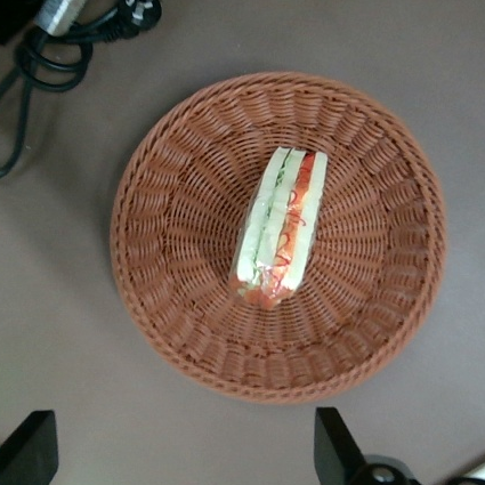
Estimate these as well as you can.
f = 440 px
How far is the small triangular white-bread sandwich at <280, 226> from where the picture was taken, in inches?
13.4in.
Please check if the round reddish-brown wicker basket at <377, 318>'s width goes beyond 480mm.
No.
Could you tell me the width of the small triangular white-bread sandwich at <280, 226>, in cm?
5.3cm.
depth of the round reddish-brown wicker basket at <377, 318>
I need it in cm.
42.0cm.
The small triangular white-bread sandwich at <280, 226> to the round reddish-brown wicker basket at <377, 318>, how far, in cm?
15.0cm.
